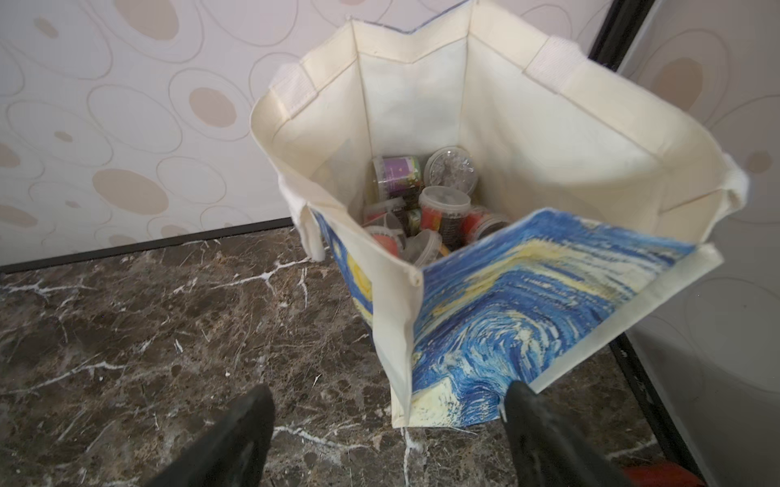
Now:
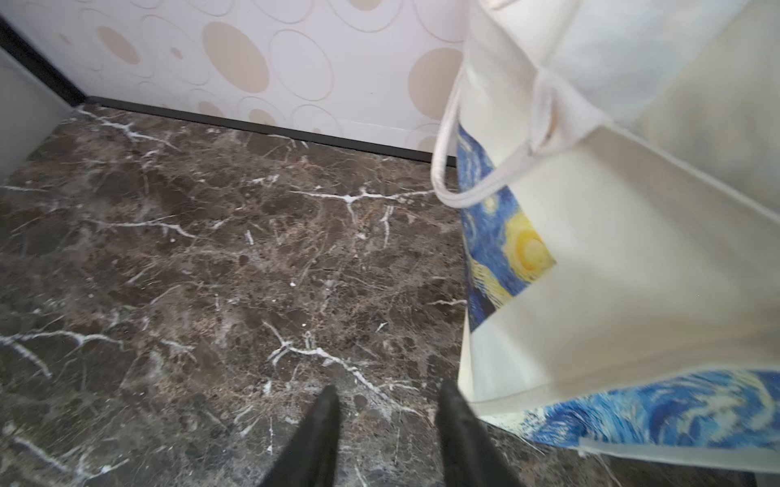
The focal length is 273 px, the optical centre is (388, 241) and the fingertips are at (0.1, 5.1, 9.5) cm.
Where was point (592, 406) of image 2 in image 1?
[483, 375]
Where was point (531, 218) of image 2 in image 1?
[351, 255]
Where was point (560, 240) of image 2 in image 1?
[364, 266]
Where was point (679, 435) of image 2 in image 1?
[529, 371]
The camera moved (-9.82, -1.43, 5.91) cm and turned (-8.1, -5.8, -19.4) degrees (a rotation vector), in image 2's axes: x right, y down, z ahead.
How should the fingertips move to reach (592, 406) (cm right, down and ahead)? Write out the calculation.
Match in image 1: (483, 375)
Lens distortion: small
Corrected for the turn = (483, 375) rotated by (8.1, 5.8, 19.4) degrees = (465, 361)
Disparity in x = 465 - 592 = -127 px
Pixels from centre = 465 - 388 = 77 px
Depth = (focal length · move right - pixels from centre · move ahead) / disparity = (273 · (-9.82) - 77 · 5.91) / (-127) = (-2680.86 - 455.07) / (-127) = -3135.93 / (-127) = 24.7 cm
Right of the camera ≈ 18.6 cm
Down from the camera ≈ 13.9 cm
From the fingertips = (right, down, depth) - fingertips = (18.6, 13.9, 24.7) - (0.1, 5.1, 9.5) = (18.5, 8.8, 15.2) cm
Is that point where the fingertips would close? no
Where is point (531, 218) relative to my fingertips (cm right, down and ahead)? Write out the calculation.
Match in image 1: (351, 255)
Lens distortion: small
Corrected for the turn = (351, 255) rotated by (8.1, 5.8, 19.4) degrees = (382, 209)
Disparity in x = 382 - 531 = -149 px
Pixels from centre = 382 - 388 = -6 px
Depth = (focal length · move right - pixels from centre · move ahead) / disparity = (273 · (-9.82) - (-6) · 5.91) / (-149) = (-2680.86 - (-35.46)) / (-149) = -2645.4 / (-149) = 17.8 cm
Right of the camera = (x - centre x) · depth / focal length = (531 - 388) · 17.8 / 273 = 9.3 cm
Down from the camera = (y - centre y) · depth / focal length = (218 - 241) · 17.8 / 273 = -1.5 cm
From the fingertips = (right, down, depth) - fingertips = (9.3, -1.5, 17.8) - (0.1, 5.1, 9.5) = (9.2, -6.6, 8.3) cm
Is that point where the fingertips would close? no
